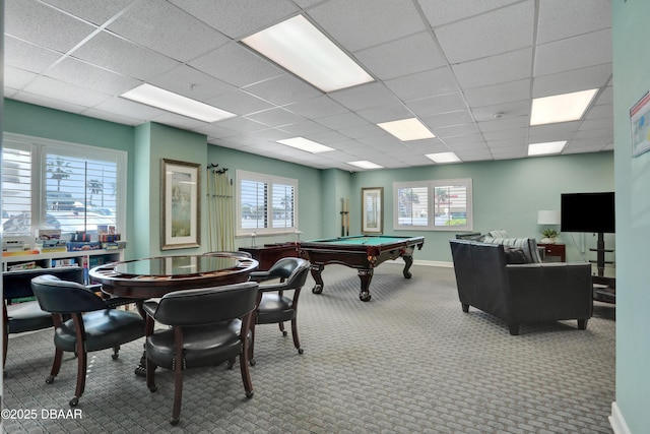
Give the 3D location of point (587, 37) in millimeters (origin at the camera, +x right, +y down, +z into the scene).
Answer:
(2046, -1401, 2633)

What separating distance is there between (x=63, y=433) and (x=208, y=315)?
107 cm

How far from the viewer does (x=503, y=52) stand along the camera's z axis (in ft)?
9.41

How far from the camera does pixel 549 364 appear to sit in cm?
286

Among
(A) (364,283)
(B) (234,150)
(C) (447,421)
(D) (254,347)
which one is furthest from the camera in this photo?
(B) (234,150)

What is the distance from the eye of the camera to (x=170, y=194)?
4965 millimetres

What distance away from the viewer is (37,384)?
100.0 inches

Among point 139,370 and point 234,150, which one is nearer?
point 139,370

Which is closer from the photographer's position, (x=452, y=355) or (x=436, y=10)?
(x=436, y=10)

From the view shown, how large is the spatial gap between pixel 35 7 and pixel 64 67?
0.97 m

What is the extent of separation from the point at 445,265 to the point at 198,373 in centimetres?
683

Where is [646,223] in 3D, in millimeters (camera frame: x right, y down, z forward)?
(1540, 29, 1618)

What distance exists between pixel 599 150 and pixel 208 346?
8145 millimetres

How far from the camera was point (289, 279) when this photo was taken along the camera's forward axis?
9.61 ft

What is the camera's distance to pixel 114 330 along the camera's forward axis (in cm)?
241

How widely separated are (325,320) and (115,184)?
3509 mm

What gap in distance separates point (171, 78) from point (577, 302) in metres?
4.83

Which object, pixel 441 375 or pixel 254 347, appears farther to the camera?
pixel 254 347

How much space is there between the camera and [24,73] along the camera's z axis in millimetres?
3234

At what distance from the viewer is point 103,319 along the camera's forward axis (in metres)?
2.58

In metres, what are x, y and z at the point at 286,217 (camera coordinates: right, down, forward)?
(-0.91, 0.00, 8.05)

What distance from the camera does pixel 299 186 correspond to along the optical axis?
27.6 ft

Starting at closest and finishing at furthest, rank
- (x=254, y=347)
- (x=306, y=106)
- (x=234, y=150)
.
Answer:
(x=254, y=347), (x=306, y=106), (x=234, y=150)
